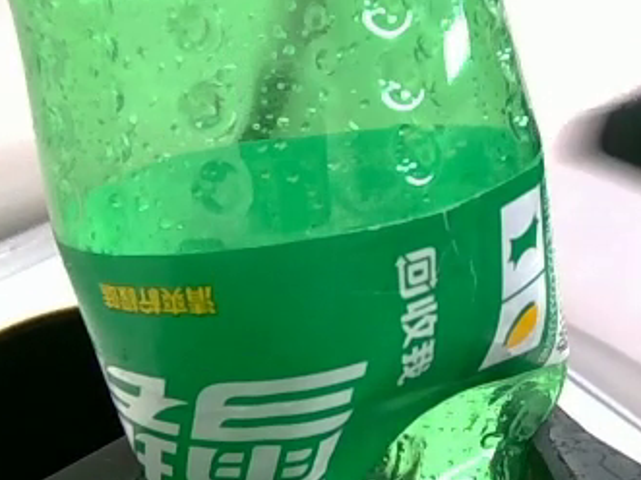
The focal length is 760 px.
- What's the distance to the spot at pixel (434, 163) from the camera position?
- ~80 mm.
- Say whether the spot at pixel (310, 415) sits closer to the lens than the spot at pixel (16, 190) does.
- Yes.
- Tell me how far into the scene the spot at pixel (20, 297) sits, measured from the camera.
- ~677 mm.
